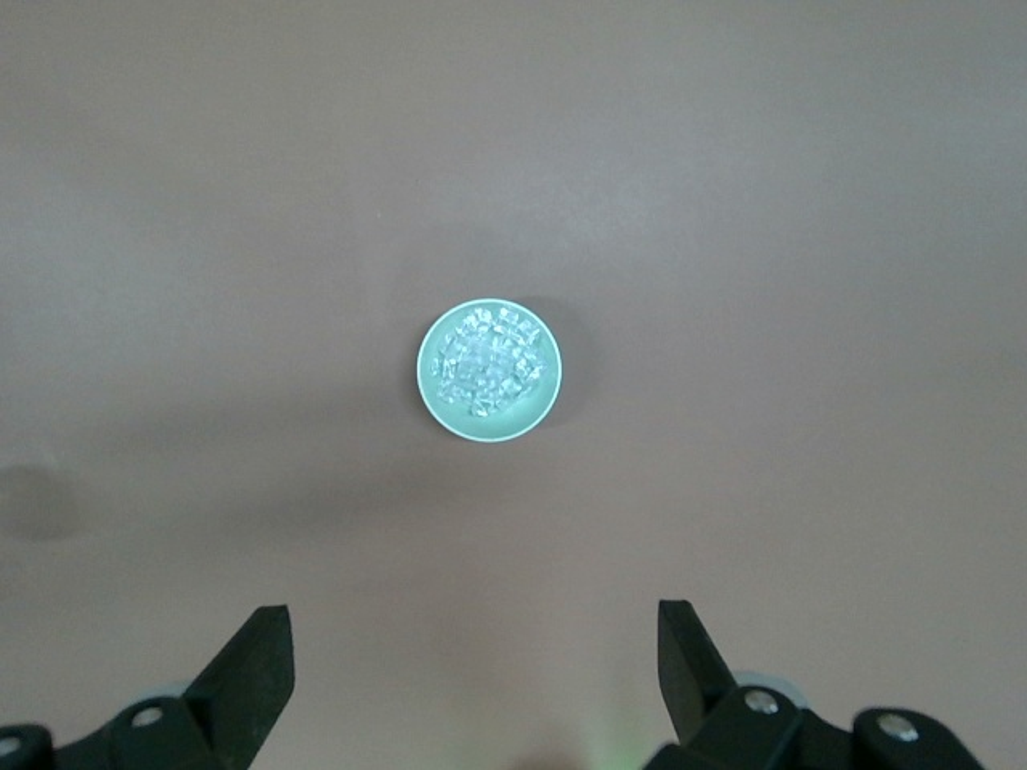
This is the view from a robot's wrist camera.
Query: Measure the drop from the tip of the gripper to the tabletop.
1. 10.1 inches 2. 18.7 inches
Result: 2
